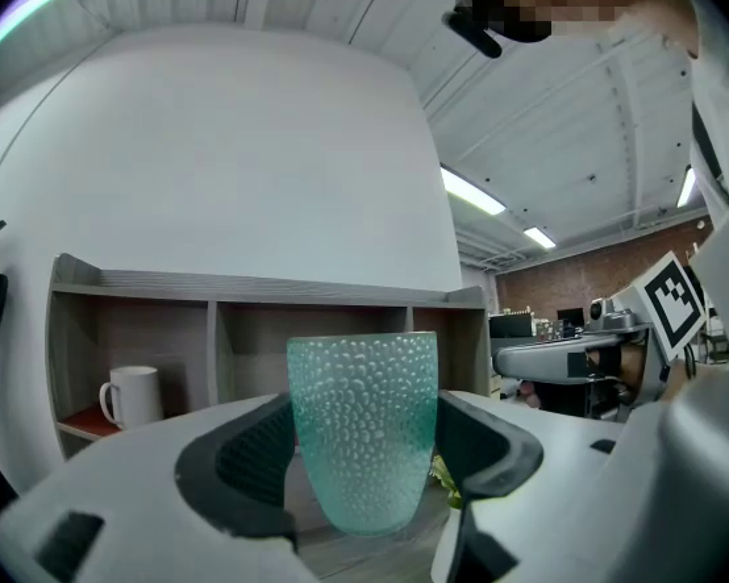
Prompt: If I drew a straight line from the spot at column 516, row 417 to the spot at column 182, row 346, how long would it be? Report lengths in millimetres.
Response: 450 mm

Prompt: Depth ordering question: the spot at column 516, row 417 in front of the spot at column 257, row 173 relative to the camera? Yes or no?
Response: yes

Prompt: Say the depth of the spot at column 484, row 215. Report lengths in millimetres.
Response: 2751 mm

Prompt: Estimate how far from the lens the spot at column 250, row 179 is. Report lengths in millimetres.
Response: 393 mm

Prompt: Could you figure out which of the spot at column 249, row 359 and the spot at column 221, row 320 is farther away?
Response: the spot at column 249, row 359

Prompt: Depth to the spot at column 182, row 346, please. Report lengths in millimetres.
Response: 277 mm

